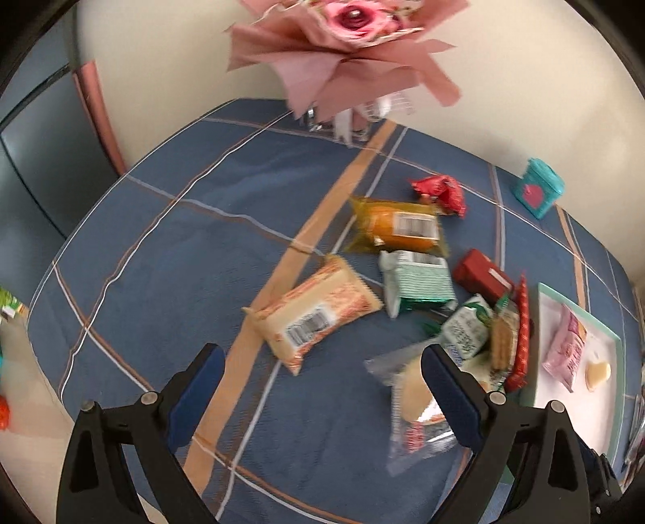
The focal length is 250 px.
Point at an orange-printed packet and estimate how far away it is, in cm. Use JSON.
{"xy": [334, 297], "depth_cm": 19.2}
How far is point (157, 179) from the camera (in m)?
0.32
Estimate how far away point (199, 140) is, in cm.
37.9
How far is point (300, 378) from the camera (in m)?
0.19
